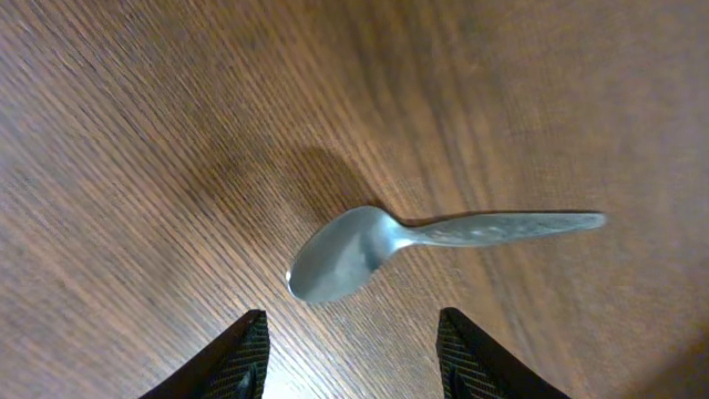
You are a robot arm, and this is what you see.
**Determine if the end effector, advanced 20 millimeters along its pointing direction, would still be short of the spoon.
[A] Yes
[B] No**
[A] Yes

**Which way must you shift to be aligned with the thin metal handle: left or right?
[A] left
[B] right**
[B] right

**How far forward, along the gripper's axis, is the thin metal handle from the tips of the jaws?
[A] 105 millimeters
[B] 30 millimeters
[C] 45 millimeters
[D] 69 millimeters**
[C] 45 millimeters

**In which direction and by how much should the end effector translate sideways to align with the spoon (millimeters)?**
3 millimeters right.

